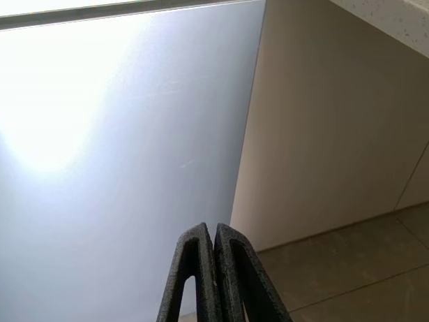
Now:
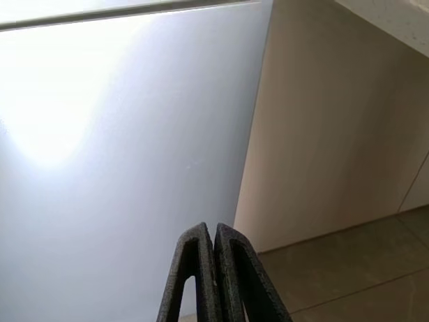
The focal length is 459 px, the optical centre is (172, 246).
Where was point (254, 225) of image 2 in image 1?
[251, 224]
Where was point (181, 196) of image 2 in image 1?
[177, 195]
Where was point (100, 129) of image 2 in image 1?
[95, 129]
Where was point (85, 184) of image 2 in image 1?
[81, 184]
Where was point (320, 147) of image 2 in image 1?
[316, 146]
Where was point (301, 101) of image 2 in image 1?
[296, 100]
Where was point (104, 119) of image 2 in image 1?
[99, 118]
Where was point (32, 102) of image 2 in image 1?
[27, 102]
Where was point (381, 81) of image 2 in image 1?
[376, 79]
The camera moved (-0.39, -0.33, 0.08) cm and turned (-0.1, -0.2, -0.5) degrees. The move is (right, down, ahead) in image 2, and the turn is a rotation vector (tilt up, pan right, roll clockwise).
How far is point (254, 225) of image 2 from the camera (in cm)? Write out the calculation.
In image 1: (251, 224)
Lens distortion: small
With the camera's turn undone = (251, 224) rotated by (0.1, 0.2, 0.5) degrees = (253, 224)
Parallax in x = 253 - 254 = -1 px, too small to triangulate
Depth ≈ 118.2 cm
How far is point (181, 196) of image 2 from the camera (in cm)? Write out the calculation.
In image 1: (177, 195)
Lens distortion: small
With the camera's turn undone = (177, 195) rotated by (0.1, 0.2, 0.5) degrees = (179, 194)
Parallax in x = 179 - 181 = -2 px, too small to triangulate
Depth ≈ 89.3 cm
